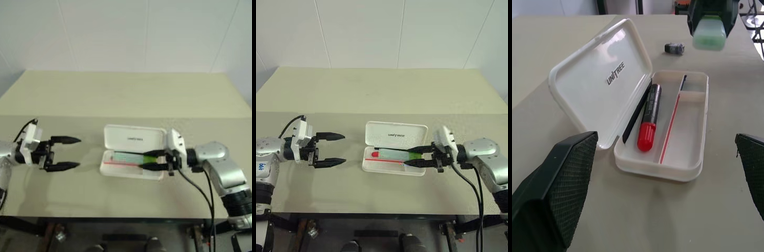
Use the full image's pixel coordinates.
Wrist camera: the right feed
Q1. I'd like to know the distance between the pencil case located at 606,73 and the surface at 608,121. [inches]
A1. 2.1 inches.

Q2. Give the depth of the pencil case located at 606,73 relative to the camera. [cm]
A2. 23.0 centimeters.

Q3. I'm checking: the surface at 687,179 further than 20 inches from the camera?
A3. No.

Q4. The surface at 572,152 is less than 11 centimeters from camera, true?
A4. Yes.

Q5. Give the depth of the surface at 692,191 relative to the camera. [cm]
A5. 19.4 centimeters.

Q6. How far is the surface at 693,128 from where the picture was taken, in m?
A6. 0.251 meters.

